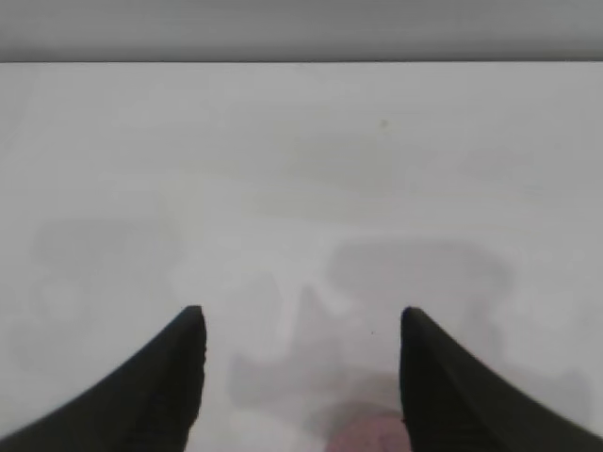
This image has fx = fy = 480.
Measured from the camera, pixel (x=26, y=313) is 32 cm away.
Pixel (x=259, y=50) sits 36 cm from the camera.
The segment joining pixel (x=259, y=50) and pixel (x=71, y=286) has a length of 21 cm.
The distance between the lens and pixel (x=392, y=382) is 26 cm.
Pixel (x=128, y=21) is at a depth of 36 cm.
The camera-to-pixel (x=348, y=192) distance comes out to 29 cm.
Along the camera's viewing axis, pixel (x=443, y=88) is 31 cm out.
